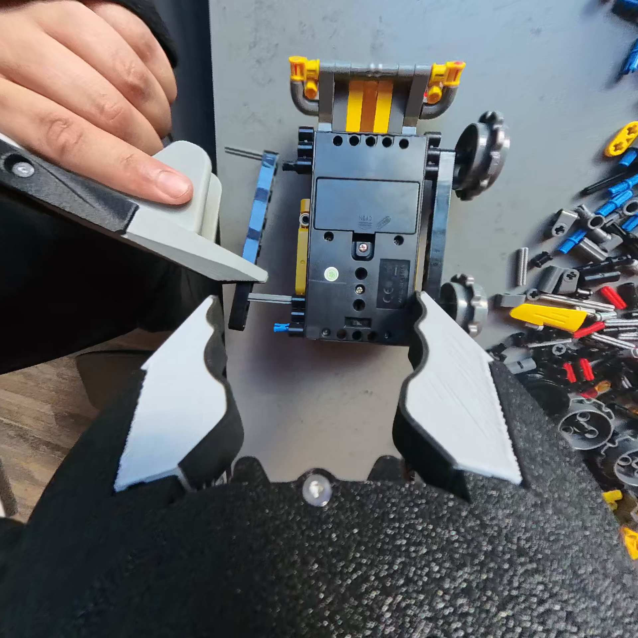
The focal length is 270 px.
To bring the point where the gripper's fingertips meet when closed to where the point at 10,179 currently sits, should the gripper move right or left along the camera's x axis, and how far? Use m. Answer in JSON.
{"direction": "left", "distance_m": 0.113}

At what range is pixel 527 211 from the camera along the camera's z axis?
0.162m

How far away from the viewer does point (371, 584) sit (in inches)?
1.59

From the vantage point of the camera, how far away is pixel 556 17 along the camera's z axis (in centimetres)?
13.5

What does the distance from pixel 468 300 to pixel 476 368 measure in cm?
5.9

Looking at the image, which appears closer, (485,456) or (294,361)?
(485,456)

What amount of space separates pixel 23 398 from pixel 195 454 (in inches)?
95.54

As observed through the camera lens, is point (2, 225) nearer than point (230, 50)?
No

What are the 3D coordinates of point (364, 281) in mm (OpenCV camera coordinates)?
(24, -19, 139)

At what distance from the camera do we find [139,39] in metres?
0.125

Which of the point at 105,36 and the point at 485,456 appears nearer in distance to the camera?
the point at 485,456

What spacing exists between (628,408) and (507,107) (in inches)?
8.10

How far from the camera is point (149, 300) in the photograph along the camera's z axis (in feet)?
1.174

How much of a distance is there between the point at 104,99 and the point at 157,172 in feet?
0.113

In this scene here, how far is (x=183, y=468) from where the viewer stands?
5.9 centimetres

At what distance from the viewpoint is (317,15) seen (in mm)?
160

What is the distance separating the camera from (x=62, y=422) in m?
1.602

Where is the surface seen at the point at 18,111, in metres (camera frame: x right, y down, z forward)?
(-0.120, -0.083, 0.107)

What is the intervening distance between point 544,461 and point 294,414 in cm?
21.4

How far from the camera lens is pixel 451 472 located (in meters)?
0.060

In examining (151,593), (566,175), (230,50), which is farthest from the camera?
(230,50)

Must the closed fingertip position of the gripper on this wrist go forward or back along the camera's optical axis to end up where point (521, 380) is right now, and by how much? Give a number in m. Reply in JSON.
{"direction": "forward", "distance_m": 0.026}

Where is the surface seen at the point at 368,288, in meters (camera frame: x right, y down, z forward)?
(0.026, -0.016, 0.140)

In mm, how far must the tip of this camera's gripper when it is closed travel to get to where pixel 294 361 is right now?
100

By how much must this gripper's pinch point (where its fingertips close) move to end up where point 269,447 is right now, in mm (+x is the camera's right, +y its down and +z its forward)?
(-50, 146, 121)

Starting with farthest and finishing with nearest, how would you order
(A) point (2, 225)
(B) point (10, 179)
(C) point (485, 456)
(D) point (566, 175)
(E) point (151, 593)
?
(A) point (2, 225) → (D) point (566, 175) → (B) point (10, 179) → (C) point (485, 456) → (E) point (151, 593)

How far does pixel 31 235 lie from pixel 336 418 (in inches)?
12.04
